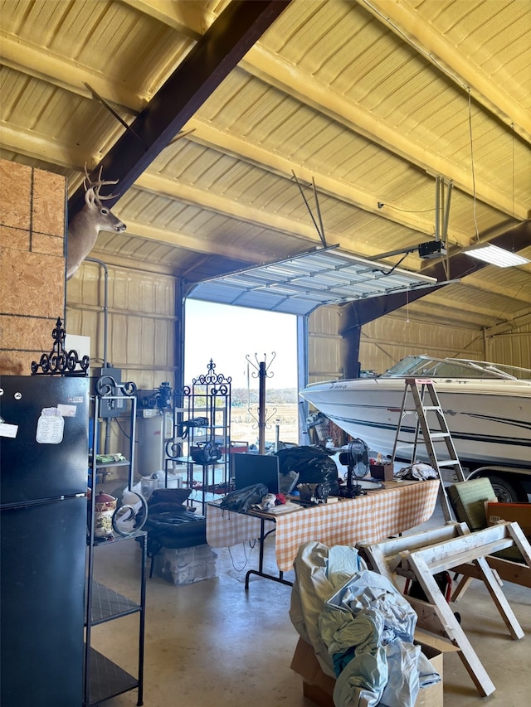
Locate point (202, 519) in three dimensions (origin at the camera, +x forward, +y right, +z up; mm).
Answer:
(4051, -525, -1390)

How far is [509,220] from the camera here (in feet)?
28.3

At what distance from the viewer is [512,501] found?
5.15m

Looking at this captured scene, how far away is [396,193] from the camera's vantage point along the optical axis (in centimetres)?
700

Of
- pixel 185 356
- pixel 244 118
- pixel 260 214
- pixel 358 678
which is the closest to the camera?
pixel 358 678

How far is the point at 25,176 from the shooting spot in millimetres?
2943

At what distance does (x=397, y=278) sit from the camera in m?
6.99

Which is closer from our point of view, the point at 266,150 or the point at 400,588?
the point at 400,588

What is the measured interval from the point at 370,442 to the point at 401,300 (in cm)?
371

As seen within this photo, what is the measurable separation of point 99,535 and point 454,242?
786cm

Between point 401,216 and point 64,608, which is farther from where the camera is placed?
point 401,216

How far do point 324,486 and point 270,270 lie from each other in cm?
367

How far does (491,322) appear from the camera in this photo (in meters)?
14.1

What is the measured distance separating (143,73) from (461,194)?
517 centimetres

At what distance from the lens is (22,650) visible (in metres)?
2.01

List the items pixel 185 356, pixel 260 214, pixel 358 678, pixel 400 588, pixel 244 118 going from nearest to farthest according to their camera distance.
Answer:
pixel 358 678, pixel 400 588, pixel 244 118, pixel 260 214, pixel 185 356

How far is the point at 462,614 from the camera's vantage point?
337cm

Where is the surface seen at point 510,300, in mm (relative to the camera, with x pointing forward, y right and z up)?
(12961, 6570, 1423)

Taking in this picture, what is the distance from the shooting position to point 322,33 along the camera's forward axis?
4.37 metres

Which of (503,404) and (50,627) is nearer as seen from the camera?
(50,627)

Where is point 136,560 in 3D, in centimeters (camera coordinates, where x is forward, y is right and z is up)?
(438, -117, -188)

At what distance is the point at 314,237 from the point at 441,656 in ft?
19.2

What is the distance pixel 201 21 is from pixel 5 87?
66.8 inches
